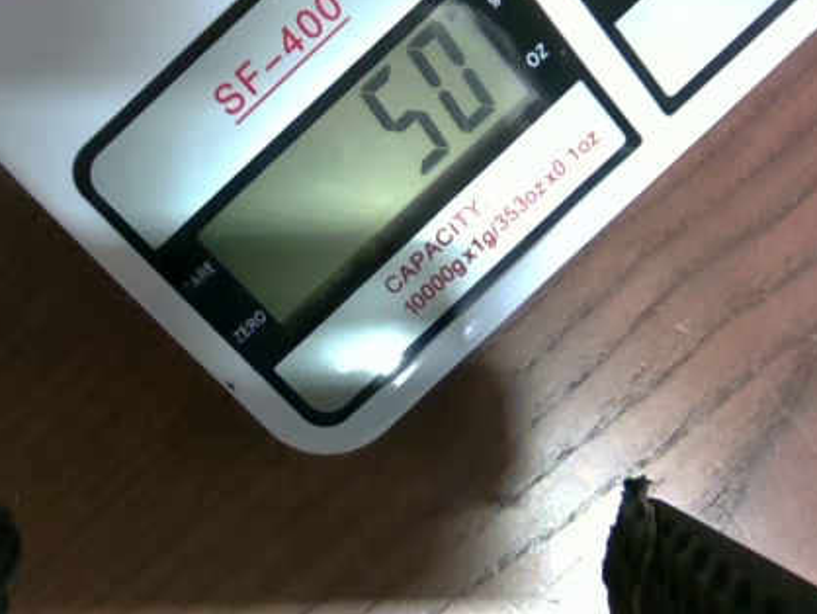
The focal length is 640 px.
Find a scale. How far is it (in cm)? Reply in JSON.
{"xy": [333, 141], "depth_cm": 9.4}
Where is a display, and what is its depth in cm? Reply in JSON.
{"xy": [444, 92], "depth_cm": 9.5}
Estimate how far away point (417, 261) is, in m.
0.098
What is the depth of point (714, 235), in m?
0.117
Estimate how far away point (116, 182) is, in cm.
9.1
